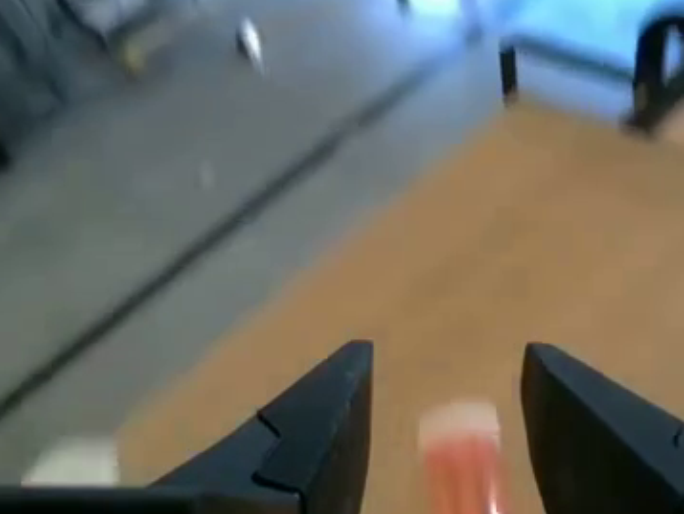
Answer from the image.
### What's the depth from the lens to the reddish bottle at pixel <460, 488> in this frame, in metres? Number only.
0.21

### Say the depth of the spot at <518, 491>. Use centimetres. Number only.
20

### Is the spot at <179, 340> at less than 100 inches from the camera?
yes

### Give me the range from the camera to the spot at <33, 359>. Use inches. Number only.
69

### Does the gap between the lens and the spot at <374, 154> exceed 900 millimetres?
yes

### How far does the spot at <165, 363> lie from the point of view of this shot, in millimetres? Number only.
1587

